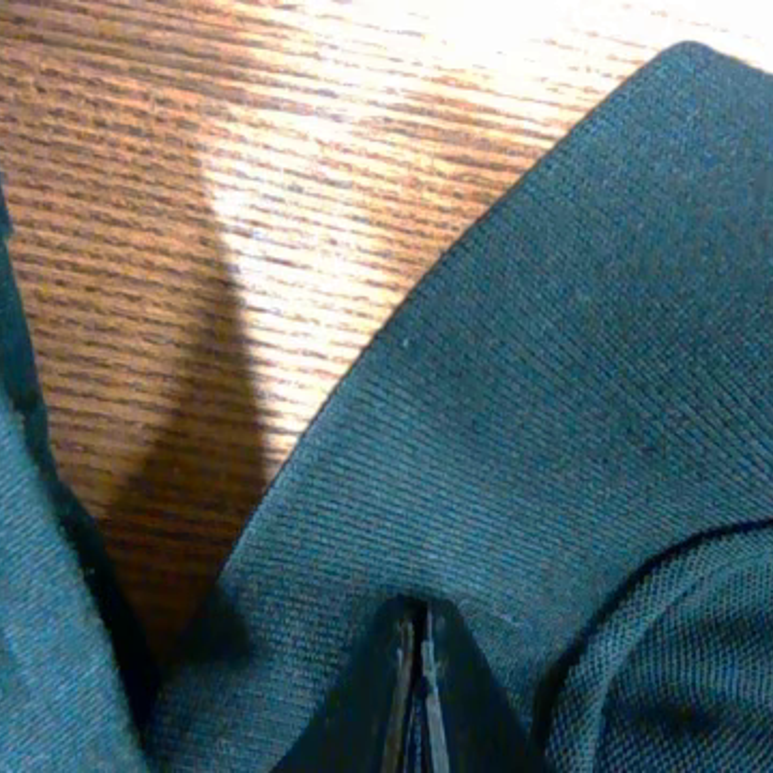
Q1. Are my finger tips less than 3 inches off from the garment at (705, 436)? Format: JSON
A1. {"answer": true}

